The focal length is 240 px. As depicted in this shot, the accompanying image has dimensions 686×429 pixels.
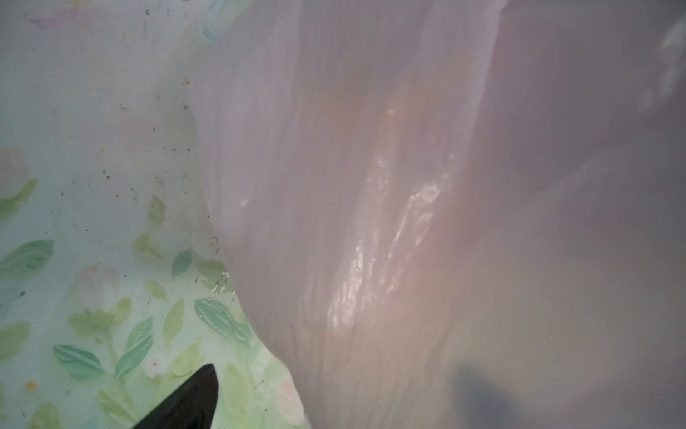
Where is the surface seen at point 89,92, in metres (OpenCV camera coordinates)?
(-0.252, -0.138, 0.248)

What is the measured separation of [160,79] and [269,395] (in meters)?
0.33

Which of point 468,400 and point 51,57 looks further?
point 51,57

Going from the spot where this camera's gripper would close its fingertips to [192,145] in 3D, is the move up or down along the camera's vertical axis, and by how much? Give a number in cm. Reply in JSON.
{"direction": "up", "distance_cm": 13.9}

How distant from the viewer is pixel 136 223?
243 millimetres

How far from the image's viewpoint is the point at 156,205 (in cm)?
24.6

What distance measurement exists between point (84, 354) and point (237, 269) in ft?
0.52

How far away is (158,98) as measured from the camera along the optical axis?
10.04 inches

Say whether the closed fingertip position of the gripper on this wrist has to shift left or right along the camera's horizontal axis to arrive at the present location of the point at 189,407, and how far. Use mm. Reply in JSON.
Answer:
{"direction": "left", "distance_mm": 45}

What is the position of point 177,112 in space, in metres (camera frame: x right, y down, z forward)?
(-0.166, -0.122, 0.256)

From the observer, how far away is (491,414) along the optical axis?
7.2cm

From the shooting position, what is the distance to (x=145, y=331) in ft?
0.77

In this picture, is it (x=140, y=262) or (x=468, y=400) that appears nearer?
(x=468, y=400)

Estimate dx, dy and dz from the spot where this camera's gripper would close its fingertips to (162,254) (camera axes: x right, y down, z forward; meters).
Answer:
(-0.172, -0.032, 0.149)

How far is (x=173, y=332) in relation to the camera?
0.24 meters

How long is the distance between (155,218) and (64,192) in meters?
0.09

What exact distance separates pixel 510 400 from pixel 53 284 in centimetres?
44.7

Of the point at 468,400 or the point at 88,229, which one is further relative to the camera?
the point at 88,229

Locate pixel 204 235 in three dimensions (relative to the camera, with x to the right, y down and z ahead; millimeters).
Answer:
(-133, 1, 248)

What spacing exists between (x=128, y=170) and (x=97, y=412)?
220 millimetres

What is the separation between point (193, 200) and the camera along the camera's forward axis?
25.0 cm

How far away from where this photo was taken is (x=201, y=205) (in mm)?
250

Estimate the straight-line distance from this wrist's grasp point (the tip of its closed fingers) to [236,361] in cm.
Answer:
18.9

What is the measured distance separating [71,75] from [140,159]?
107 millimetres

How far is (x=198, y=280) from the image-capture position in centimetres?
24.4
